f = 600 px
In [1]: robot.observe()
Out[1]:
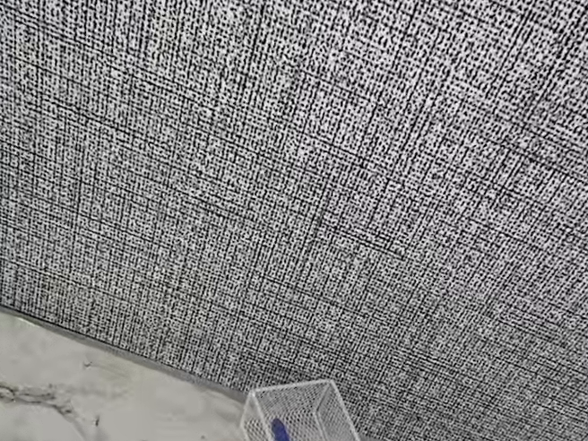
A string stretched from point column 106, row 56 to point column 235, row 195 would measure 13.0 centimeters.
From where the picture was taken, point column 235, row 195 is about 49.9 centimeters away.
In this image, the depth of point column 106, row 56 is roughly 46.2 centimeters.
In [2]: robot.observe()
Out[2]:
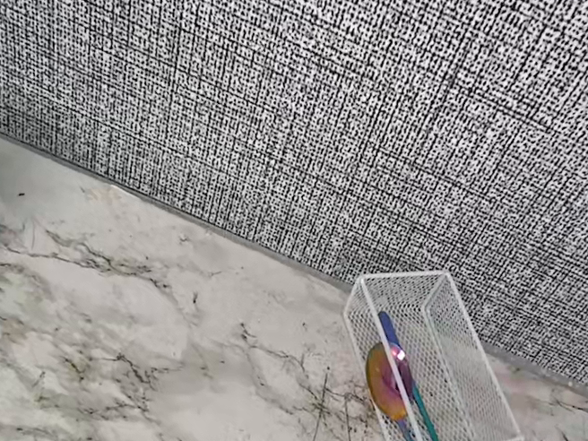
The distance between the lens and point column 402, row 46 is 42.2 centimeters.
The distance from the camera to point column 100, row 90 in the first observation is 47.6 centimeters.
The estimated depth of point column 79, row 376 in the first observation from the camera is 53.3 centimeters.
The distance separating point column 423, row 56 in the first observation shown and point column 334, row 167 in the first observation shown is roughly 10.1 centimeters.
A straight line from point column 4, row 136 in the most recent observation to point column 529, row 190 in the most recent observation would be 45.8 centimeters long.
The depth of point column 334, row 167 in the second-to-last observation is 46.7 centimeters.
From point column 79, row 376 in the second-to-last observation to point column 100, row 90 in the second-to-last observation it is 22.8 centimeters.
